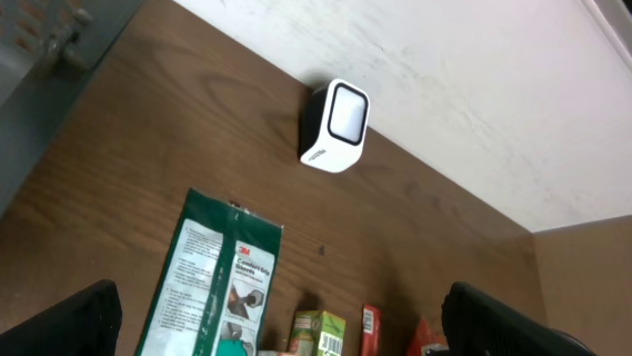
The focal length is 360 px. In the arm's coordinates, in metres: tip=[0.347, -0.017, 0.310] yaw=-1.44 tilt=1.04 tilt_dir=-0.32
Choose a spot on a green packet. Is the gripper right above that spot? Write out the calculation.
Green packet: at (206, 315)
Spot straight below the gripper: (72, 324)
Offset right in the image ≈ 0.126 m
Offset up in the image ≈ 0.013 m
Image right, in the arm's axes = (cos(yaw), sin(yaw)) = (cos(-1.44), sin(-1.44)) = (0.130, -0.991)
Image up, in the arm's axes = (-sin(yaw), cos(yaw)) = (0.991, 0.130)
Move = offset right × image right + offset up × image up = 0.126 × (0.130, -0.991) + 0.013 × (0.991, 0.130) = (0.029, -0.123) m
Goal = tip + move = (0.347, -0.017) + (0.029, -0.123) = (0.376, -0.140) m
Length of the move = √(0.029² + (-0.123)²) = 0.126 m
Lined up (within 0.02 m)? 0.126 ≥ 0.02, so no
